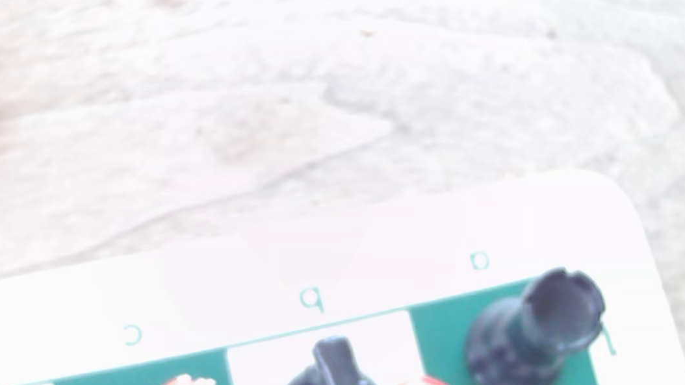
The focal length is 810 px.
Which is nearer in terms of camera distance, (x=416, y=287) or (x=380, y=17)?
(x=416, y=287)

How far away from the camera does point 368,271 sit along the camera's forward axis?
170 mm

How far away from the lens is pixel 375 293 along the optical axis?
0.17 metres

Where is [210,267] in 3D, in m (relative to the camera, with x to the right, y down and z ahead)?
(-0.028, 0.016, 0.168)

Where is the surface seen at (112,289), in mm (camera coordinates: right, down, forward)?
(-49, 20, 164)

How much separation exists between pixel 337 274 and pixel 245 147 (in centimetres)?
3.6

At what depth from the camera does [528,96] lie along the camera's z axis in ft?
0.63

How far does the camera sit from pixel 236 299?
16.5 cm

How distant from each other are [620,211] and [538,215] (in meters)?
0.02

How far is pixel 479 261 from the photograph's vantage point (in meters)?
0.17

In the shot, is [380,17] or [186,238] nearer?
[186,238]

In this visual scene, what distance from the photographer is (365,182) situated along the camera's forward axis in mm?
179

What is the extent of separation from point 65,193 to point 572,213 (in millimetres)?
116

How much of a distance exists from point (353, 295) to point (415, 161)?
0.115 ft

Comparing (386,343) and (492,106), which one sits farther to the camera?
(492,106)

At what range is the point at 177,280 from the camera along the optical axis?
0.544 ft

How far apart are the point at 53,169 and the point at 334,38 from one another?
7.4cm

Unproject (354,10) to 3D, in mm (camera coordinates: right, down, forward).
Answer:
(3, -46, 198)

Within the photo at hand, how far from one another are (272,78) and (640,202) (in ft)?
0.31

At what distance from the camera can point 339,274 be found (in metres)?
0.17

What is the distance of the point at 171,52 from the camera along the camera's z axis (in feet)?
0.62
